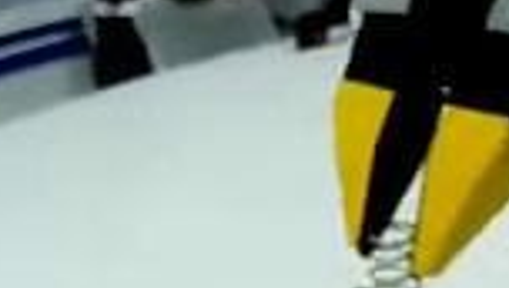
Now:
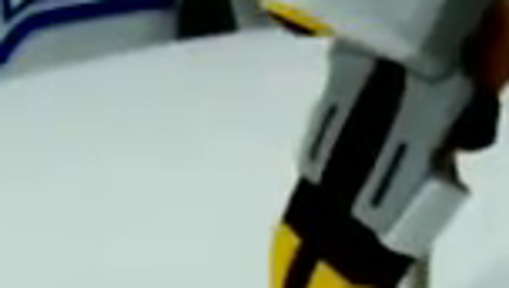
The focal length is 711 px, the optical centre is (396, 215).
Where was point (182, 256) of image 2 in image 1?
out of view
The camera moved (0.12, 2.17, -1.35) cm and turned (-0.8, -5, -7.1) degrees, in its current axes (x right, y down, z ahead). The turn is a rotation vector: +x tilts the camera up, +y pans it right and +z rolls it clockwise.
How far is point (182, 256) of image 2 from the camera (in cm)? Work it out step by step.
In image 1: out of view, so can't triangulate
Estimated depth ≈ 46.4 cm
